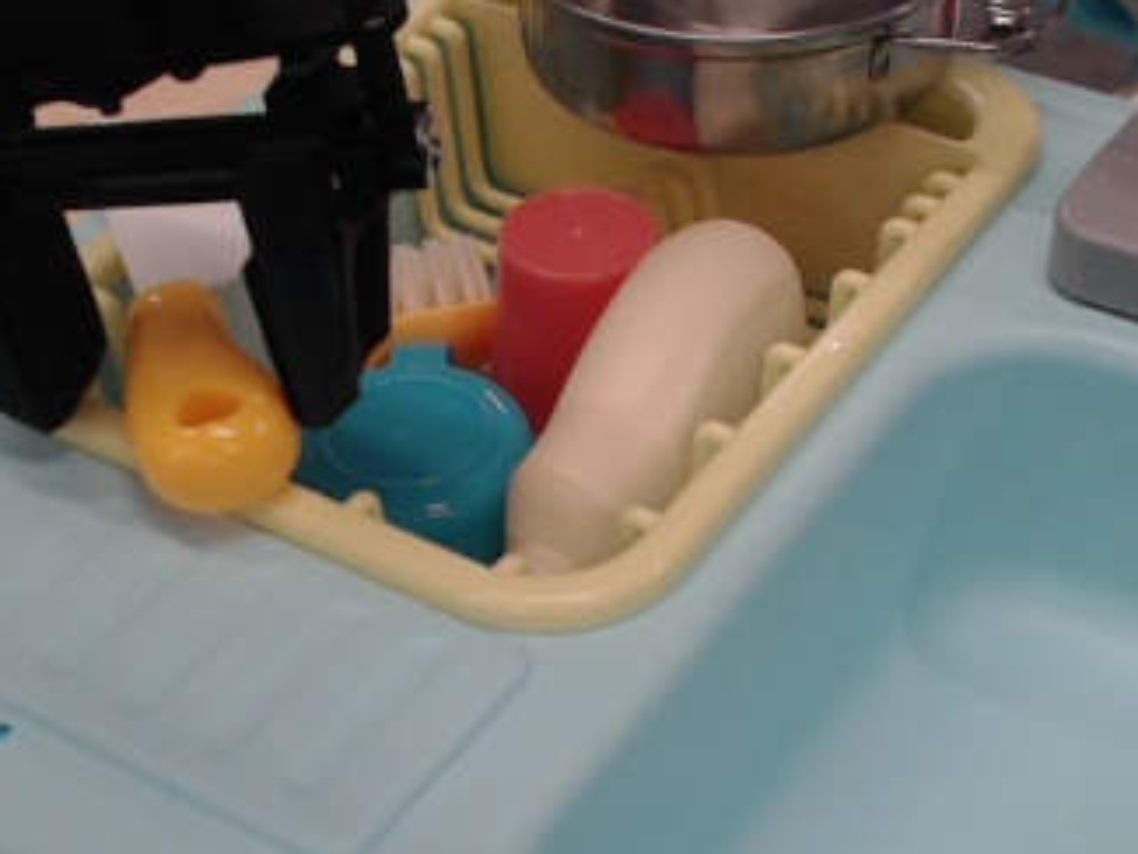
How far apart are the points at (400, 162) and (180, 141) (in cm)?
3.6
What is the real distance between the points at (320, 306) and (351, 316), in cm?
0.6
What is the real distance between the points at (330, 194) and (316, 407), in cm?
4.0
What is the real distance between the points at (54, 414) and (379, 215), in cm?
6.7
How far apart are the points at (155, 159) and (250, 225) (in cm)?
2.1
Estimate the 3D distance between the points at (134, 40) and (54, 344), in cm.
6.9
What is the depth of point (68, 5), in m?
0.305
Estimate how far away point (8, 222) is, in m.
0.347
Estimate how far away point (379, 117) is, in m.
0.317
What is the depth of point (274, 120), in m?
0.317
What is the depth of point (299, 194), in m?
0.315
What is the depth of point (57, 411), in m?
0.363
